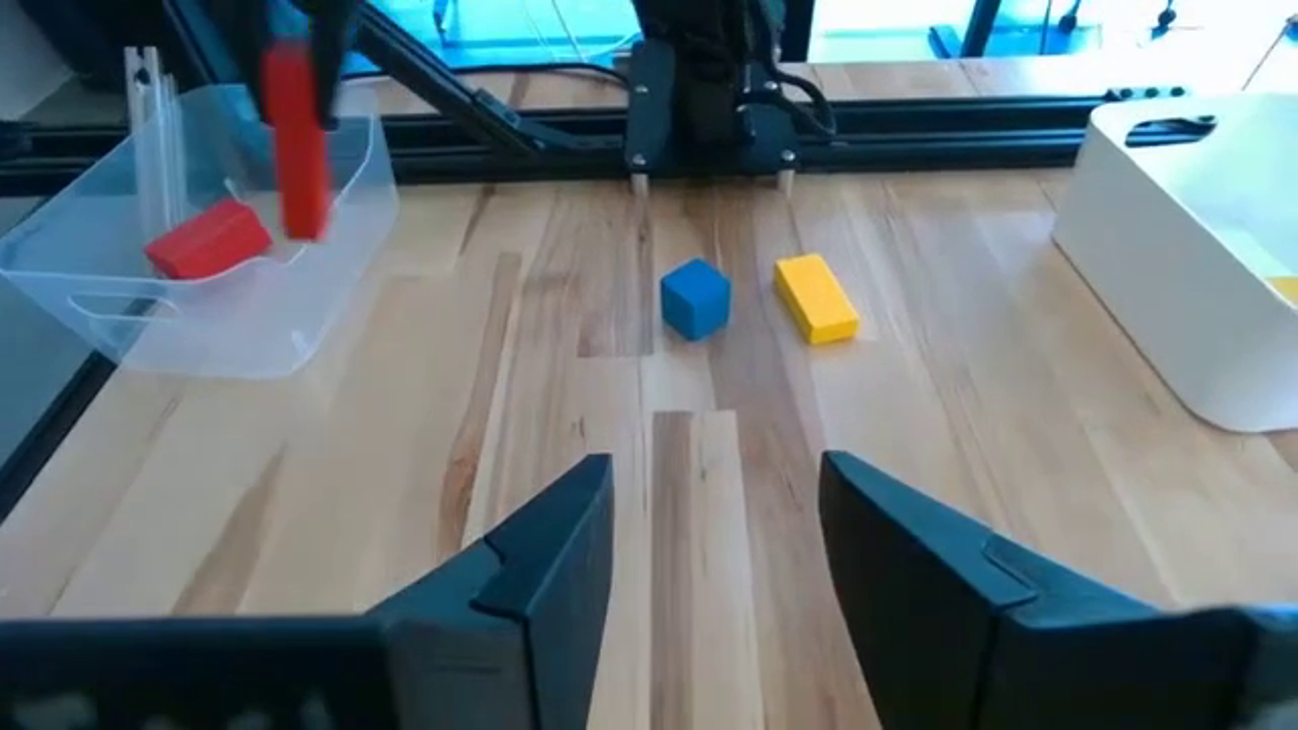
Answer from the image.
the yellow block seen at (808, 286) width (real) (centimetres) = 3.3
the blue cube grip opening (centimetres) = 4.2
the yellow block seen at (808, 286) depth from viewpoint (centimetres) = 39.3
